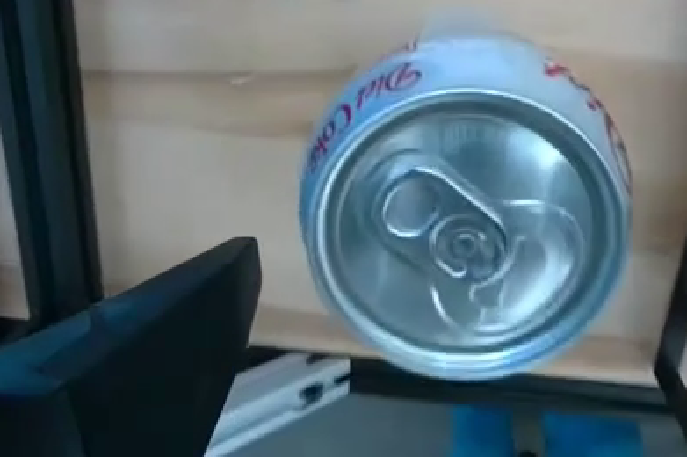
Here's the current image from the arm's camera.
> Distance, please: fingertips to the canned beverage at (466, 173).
About 21 mm.
